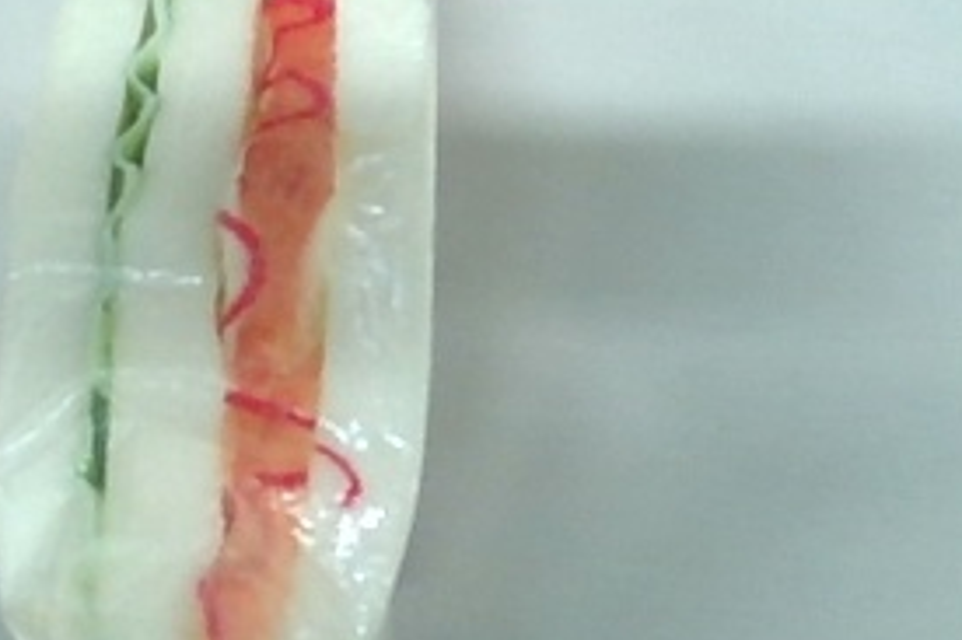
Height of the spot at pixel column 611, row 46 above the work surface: 0mm
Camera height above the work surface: 221mm
